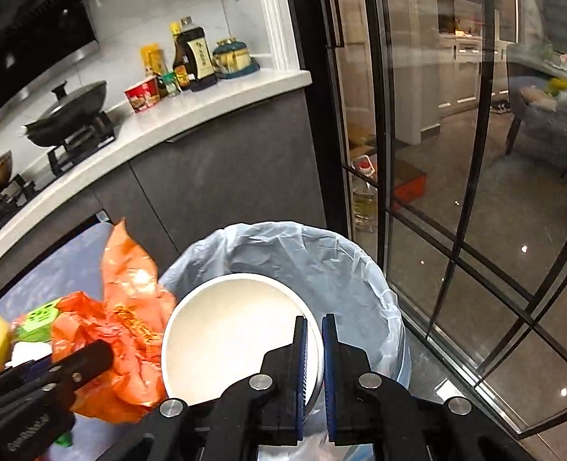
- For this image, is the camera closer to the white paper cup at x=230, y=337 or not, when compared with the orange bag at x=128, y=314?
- Yes
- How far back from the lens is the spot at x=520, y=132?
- That's 0.331 m.
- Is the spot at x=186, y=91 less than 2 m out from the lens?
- Yes
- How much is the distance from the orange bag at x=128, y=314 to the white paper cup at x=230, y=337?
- 0.076 m
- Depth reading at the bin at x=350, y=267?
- Roughly 0.280 m.
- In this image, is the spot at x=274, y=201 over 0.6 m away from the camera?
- Yes
